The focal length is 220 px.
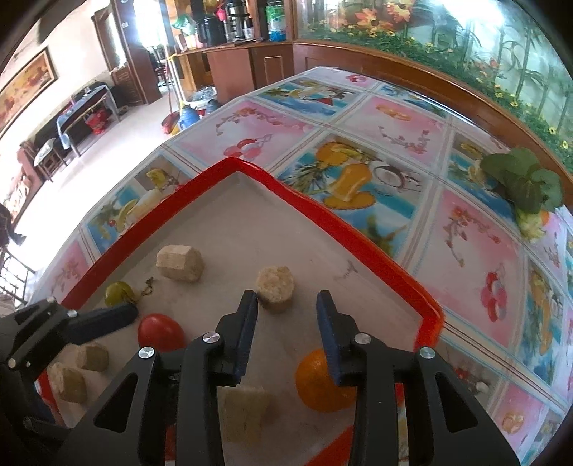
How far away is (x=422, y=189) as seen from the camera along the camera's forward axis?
18.1 cm

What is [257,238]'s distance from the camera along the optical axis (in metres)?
0.160

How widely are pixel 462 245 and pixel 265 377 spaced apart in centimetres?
18.6

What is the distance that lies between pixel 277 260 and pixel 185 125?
1568 millimetres

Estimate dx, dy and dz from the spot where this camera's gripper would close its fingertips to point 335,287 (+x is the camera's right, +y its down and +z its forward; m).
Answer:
(0.032, -0.005, 0.009)

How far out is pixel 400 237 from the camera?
0.512 ft

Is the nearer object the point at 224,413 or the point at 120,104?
the point at 224,413

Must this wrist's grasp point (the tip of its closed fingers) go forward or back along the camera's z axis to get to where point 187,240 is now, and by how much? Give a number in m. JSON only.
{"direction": "forward", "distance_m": 0.032}

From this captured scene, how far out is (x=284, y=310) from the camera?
13.1 cm

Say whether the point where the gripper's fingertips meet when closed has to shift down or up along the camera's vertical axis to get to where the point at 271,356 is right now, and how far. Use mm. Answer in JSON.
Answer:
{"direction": "down", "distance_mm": 33}

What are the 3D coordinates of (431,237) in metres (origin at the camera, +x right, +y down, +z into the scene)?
(0.122, -0.002, 0.154)

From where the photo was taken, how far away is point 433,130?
0.765 feet

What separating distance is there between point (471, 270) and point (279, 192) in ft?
0.564

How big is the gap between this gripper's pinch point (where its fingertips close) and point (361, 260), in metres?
0.052

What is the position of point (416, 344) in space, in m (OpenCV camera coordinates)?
(0.078, 0.062, 0.103)

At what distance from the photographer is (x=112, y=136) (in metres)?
2.063

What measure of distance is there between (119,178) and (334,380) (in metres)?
2.141

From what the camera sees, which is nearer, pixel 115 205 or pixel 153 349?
pixel 153 349

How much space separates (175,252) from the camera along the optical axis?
13.3 centimetres

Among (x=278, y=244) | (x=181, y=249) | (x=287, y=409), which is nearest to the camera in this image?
(x=287, y=409)

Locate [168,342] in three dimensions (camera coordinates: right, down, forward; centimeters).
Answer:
(-6.7, 5.9, 10.3)

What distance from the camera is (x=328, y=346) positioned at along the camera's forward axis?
3.30 inches

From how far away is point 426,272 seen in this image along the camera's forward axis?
0.456ft

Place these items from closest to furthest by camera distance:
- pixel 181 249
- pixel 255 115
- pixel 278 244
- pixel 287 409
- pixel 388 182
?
pixel 287 409, pixel 181 249, pixel 278 244, pixel 388 182, pixel 255 115

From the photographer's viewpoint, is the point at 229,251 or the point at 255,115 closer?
the point at 229,251

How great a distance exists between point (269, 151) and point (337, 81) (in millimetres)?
245

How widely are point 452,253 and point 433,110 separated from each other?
0.267 meters
